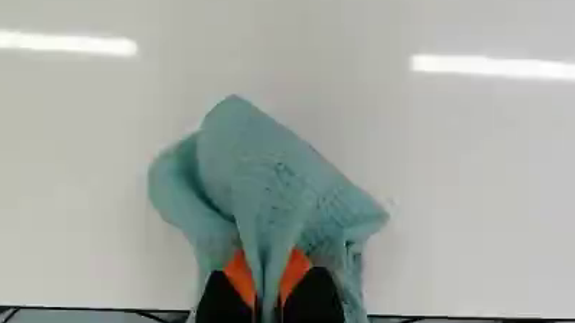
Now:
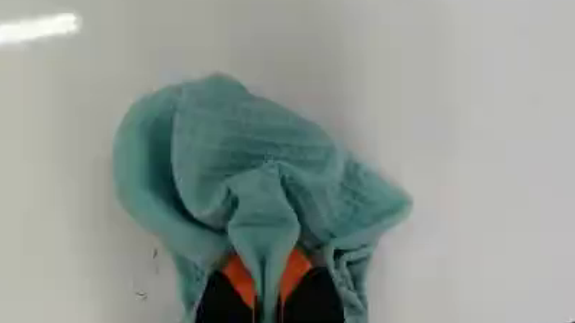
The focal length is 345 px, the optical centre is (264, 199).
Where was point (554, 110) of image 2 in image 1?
out of view
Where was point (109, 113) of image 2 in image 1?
[308, 78]
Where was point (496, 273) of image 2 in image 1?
[573, 264]
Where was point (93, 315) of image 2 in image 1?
hidden
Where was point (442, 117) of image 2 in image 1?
[547, 135]
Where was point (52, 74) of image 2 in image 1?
[275, 42]
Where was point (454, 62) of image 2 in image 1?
[560, 99]
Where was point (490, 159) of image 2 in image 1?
out of view
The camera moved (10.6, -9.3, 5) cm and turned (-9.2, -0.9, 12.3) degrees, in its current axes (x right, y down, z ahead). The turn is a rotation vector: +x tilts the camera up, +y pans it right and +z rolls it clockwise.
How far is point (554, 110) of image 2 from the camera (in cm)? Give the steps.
Same point in image 1: out of view, so can't triangulate
Estimated depth ≈ 20.6 cm
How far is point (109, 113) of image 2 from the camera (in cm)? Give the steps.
Same point in image 1: (308, 78)
Lens distortion: small
Without the rotation = (308, 78) rotated by (9.2, 0.9, -12.3) degrees = (282, 4)
Disparity in x = 282 - 109 = 173 px
Pixels from centre = 282 - 264 = 18 px
Depth = (focal length × move right - pixels from centre × move ahead) / disparity = (345 × 10.6 - 18 × 5) / 173 = (3657 - 90) / 173 = 3567 / 173 = 20.6 cm
